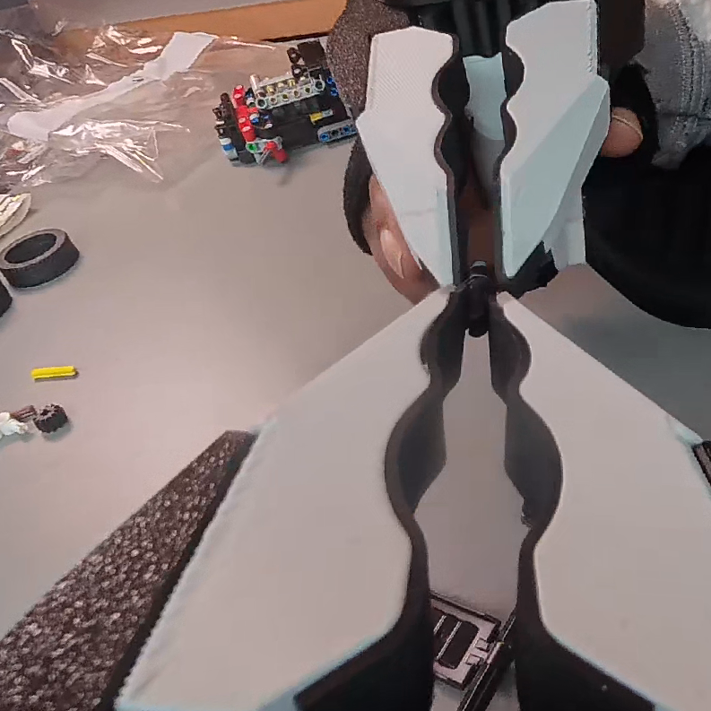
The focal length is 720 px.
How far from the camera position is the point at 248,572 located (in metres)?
0.08

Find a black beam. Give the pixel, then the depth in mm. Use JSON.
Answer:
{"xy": [487, 679], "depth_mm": 201}

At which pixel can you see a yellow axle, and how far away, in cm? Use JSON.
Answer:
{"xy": [54, 372], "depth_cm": 39.4}

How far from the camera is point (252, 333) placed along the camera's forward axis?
379 millimetres

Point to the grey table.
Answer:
[179, 446]

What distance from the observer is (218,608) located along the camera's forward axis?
7.6cm

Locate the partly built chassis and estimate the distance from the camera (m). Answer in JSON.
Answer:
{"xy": [284, 112], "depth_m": 0.517}

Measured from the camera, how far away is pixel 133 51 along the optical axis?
703mm

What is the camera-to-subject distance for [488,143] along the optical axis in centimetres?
23.7

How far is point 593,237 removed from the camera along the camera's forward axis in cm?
33.7
